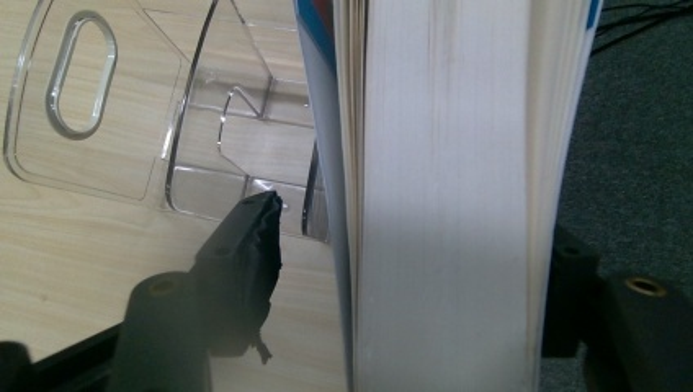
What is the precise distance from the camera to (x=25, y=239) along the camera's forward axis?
325mm

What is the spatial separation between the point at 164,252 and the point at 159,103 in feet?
0.463

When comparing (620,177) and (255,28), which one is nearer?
(255,28)

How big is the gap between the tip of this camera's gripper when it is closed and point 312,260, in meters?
0.203

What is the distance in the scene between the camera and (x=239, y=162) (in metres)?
0.323

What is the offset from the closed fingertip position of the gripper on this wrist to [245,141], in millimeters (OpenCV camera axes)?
(-100, -56, 213)

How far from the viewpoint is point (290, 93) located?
0.329 metres

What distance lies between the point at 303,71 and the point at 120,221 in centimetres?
21.7

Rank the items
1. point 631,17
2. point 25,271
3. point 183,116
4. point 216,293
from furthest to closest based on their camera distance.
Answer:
point 631,17 > point 25,271 > point 183,116 > point 216,293

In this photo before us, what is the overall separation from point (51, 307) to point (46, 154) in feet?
0.470

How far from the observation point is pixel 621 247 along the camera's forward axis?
2.977 ft

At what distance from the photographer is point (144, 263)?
12.36 inches

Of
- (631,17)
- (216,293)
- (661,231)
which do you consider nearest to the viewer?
(216,293)

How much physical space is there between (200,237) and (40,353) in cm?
17.0

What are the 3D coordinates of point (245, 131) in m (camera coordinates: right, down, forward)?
(-0.092, -0.059, 0.327)

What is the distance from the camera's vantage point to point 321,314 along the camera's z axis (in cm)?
29.9

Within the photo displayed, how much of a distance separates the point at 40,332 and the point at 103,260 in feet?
0.266

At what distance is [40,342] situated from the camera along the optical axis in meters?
0.310

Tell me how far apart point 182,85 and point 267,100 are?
8.6 cm

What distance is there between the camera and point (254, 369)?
0.296m

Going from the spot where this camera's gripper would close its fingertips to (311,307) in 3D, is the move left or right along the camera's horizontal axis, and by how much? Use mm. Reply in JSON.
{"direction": "left", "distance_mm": 38}

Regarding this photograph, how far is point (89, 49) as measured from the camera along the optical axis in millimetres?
352

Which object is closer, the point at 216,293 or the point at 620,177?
the point at 216,293

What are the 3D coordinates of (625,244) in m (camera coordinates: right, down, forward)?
(0.719, 0.126, 0.908)

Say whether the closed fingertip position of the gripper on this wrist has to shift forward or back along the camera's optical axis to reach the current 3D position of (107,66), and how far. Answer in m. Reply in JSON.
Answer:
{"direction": "forward", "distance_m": 0.129}

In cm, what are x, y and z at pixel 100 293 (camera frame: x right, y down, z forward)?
(-21.8, 8.7, 31.3)

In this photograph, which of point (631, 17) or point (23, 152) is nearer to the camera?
point (23, 152)
